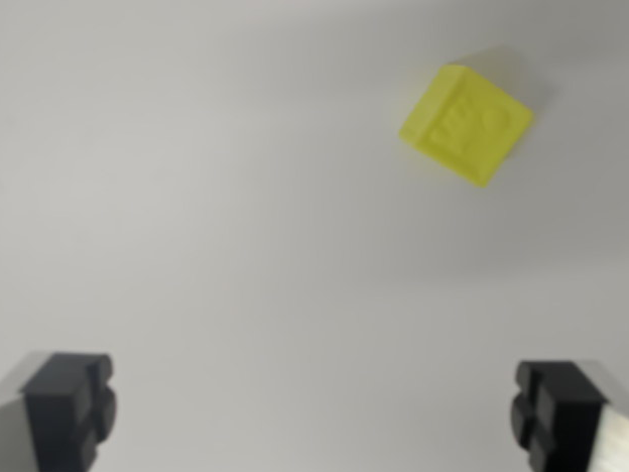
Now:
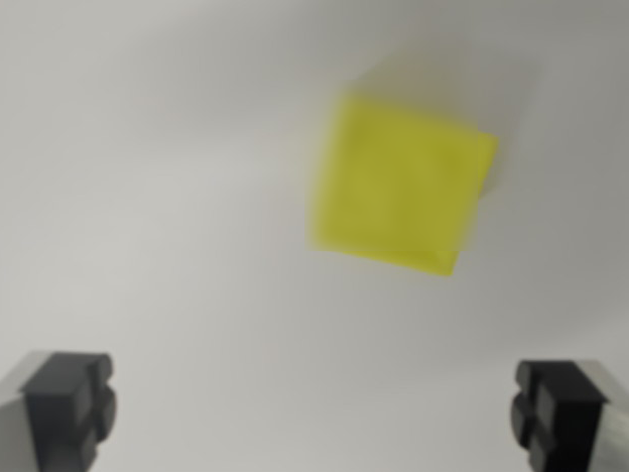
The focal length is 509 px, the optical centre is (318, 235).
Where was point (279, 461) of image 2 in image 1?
[310, 301]
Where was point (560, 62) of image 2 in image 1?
[572, 89]
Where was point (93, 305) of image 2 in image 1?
[232, 152]
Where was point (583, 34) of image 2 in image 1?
[590, 77]
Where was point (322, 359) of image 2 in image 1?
[364, 237]
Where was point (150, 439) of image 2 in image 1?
[231, 259]
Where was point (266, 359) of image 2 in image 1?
[329, 226]
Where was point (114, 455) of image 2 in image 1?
[201, 263]
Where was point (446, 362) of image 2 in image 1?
[442, 263]
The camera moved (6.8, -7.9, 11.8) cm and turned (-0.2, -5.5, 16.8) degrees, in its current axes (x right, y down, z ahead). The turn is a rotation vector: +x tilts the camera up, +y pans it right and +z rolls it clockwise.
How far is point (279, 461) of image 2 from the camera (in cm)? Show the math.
In image 1: (310, 301)
Lens distortion: small
Corrected for the turn = (310, 301) rotated by (0.2, 5.5, -16.8) degrees = (378, 292)
Parallax in y = 292 - 461 = -169 px
Pixels from centre = 292 - 235 = 57 px
Depth = (focal length * move down - pixels from centre * move ahead) / parallax = (509 * (-7.9) - 57 * 11.8) / (-169) = (-4021.1 - 672.6) / (-169) = -4693.7 / (-169) = 27.8 cm
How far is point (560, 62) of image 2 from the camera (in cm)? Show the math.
In image 1: (572, 89)
Lens distortion: small
Corrected for the turn = (572, 89) rotated by (0.2, 5.5, -16.8) degrees = (578, 2)
Parallax in y = 2 - 62 = -60 px
Pixels from centre = 2 - 235 = -233 px
Depth = (focal length * move down - pixels from centre * move ahead) / parallax = (509 * (-7.9) - (-233) * 11.8) / (-60) = (-4021.1 - (-2749.4)) / (-60) = -1271.7 / (-60) = 21.2 cm
